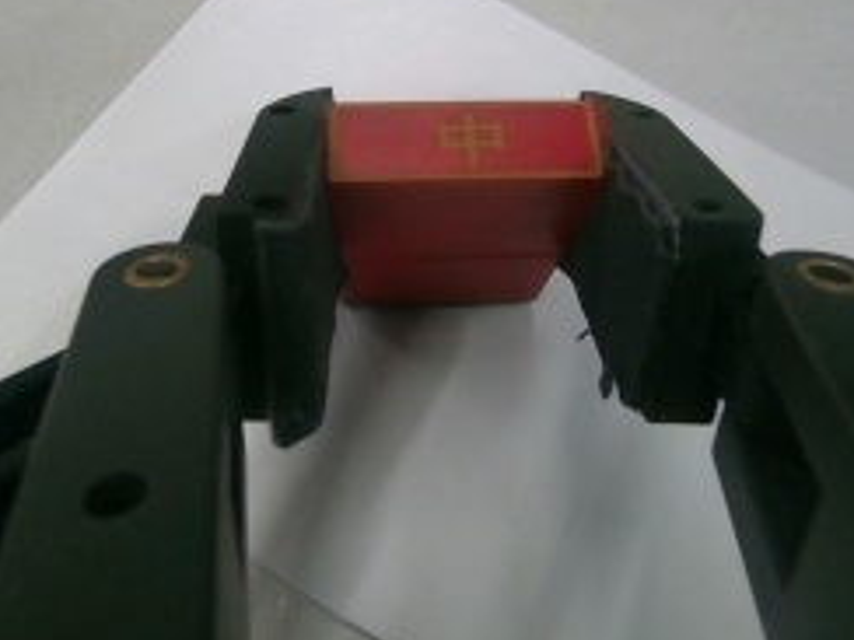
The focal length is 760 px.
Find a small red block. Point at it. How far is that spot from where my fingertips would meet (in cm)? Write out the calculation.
Where the fingertips would meet: pixel (436, 198), depth: about 10.8 cm
Small red block: pixel (456, 187), depth: about 8.1 cm
Ahead = object depth - fingertip depth = 8.1 - 10.8 = -2.7 cm
Right of the fingertips: about 0.1 cm
Down from the fingertips: about 0.0 cm
Distance = sqrt(ahead^2 + right^2 + down^2) = sqrt((-2.7)^2 + 0.1^2 + 0.0^2) = 2.7 cm
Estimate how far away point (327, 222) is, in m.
0.084
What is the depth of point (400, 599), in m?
0.107
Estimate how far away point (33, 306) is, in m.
0.119
